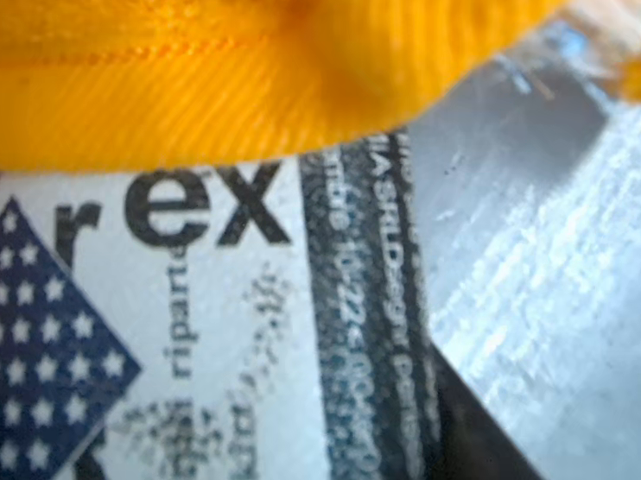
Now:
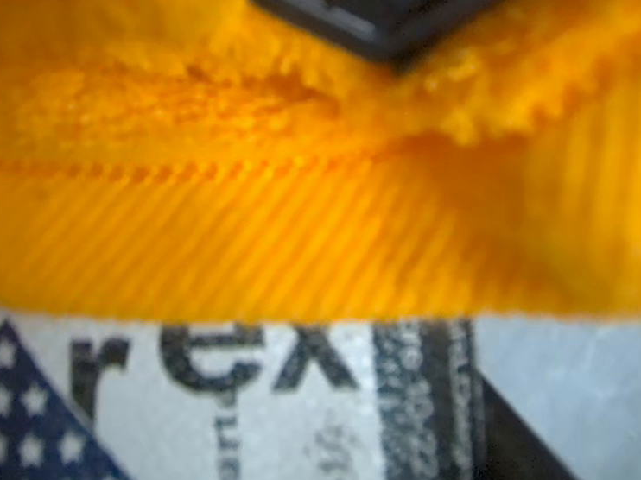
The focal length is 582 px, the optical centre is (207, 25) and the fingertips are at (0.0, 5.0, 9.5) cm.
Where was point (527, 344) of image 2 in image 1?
[496, 274]
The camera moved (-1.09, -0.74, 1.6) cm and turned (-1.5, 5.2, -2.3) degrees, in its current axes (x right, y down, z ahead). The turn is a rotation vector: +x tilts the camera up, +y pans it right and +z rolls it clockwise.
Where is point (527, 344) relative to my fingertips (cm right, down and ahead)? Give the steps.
Match in image 1: (496, 274)
Lens distortion: small
Without the rotation = (496, 274) rotated by (1.5, -5.2, 2.3) degrees = (421, 257)
Shift in x = 421 - 527 = -106 px
Pixels from centre = 421 - 207 = 214 px
Depth = (focal length * move right - pixels from centre * move ahead) / shift = (582 * (-1.09) - 214 * 1.6) / (-106) = (-634.38 - 342.4) / (-106) = -976.78 / (-106) = 9.2 cm
Right of the camera ~ 5.1 cm
Down from the camera ~ 4.8 cm
Offset = (right, down, depth) - fingertips = (5.1, 4.8, 9.2) - (0.0, 5.0, 9.5) = (5.1, -0.2, -0.3) cm
Between the fingers? no
